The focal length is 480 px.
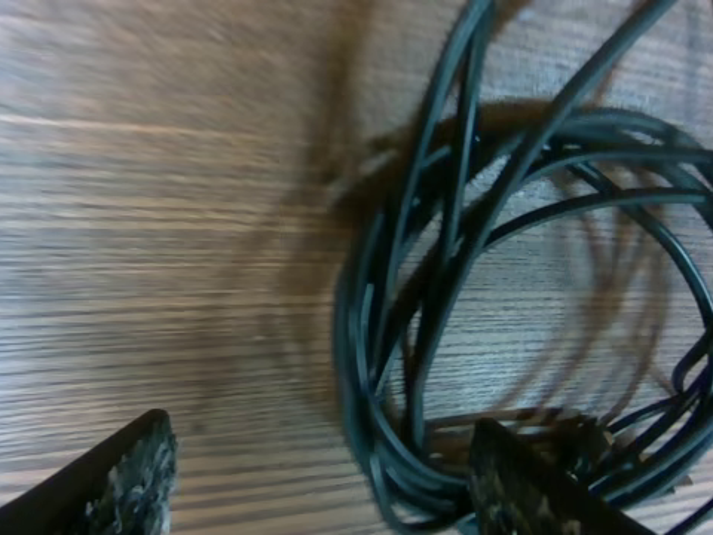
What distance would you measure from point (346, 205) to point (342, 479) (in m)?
0.08

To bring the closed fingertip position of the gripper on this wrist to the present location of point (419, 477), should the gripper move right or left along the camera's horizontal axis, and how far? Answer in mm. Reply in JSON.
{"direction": "right", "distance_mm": 24}

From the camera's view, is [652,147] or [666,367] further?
[666,367]

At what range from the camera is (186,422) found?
0.11 m

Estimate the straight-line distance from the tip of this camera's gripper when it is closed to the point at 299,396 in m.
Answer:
0.03

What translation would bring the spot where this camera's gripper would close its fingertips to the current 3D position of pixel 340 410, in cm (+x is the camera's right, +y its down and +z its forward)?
(0.2, 0.3, 3.0)

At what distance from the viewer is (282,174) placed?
0.317 feet

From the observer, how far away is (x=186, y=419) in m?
0.11

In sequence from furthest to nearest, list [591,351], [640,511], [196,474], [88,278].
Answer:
[640,511]
[591,351]
[196,474]
[88,278]

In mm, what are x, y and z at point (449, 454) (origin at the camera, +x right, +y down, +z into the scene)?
(28, 56, 146)

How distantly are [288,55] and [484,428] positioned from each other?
0.08m

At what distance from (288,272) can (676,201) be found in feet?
0.33

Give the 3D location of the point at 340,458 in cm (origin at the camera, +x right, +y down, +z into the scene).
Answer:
(-0.4, 5.2, 13.1)

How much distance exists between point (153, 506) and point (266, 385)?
1.43 inches

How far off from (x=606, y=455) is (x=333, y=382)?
0.336 ft

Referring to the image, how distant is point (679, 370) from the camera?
165 millimetres

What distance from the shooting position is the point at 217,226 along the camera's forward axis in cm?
9.6

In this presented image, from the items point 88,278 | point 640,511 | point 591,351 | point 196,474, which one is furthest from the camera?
point 640,511

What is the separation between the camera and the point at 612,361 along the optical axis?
0.514ft

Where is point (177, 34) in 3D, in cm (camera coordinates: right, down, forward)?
(-3.1, -4.0, 8.1)

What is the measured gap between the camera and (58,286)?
89 mm

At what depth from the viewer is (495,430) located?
0.291 feet

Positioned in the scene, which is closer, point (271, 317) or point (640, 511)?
point (271, 317)

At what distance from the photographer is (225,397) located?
0.11m

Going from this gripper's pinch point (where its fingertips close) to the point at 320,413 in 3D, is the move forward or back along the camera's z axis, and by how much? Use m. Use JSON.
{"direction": "forward", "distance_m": 0.028}

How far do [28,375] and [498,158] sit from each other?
111mm

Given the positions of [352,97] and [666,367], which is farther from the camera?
[666,367]
